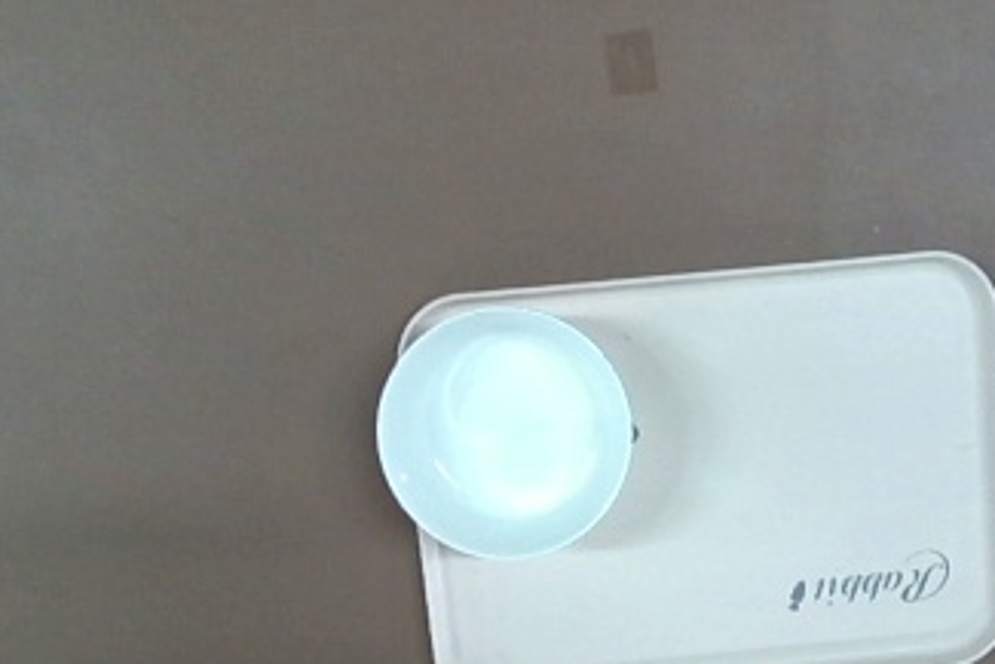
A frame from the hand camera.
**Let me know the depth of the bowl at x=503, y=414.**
Approx. 59.0 centimetres

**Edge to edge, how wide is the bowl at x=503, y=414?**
Approx. 12.1 centimetres

